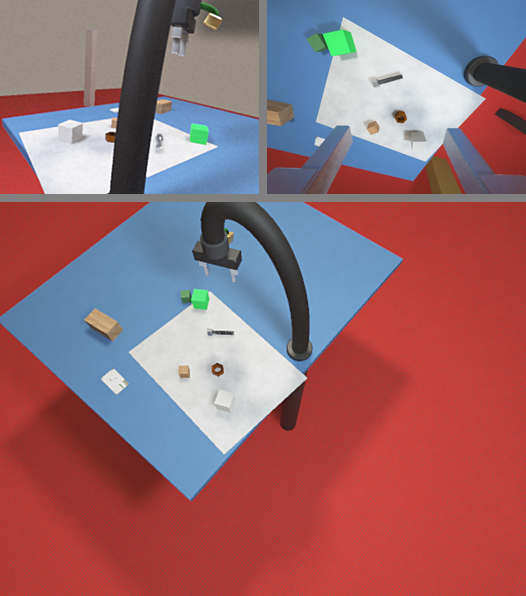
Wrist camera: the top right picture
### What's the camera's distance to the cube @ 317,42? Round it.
Roughly 0.27 meters

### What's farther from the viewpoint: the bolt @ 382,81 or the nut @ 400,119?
The nut

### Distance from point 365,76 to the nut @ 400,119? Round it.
Roughly 0.20 meters

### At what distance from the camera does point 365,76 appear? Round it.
Roughly 0.34 meters

